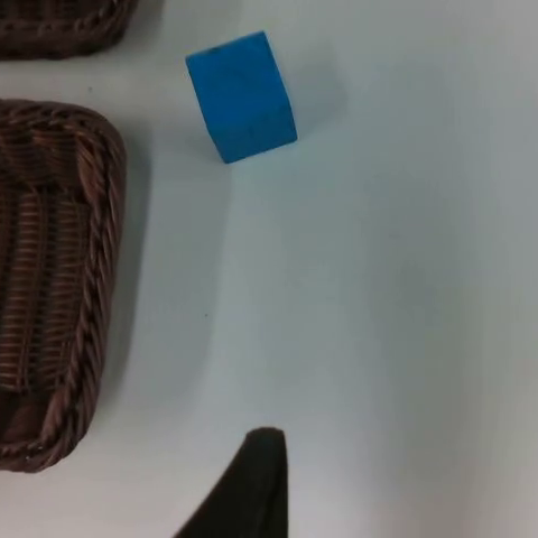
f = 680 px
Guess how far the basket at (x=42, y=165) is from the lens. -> 40 centimeters
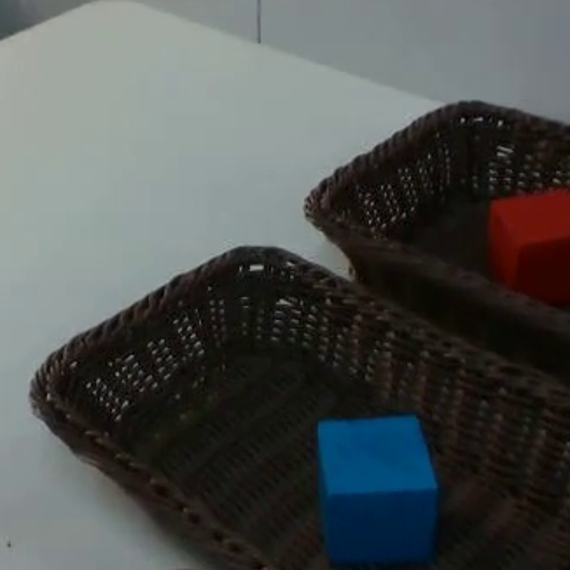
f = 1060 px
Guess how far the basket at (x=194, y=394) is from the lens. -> 62 centimeters
